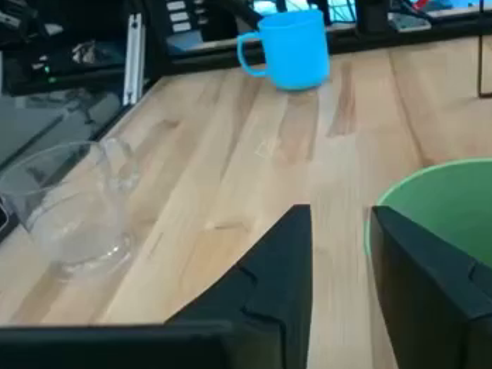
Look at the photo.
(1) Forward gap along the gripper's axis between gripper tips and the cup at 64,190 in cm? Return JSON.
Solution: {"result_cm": 18.5}
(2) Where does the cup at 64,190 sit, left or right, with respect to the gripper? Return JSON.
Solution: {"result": "left"}
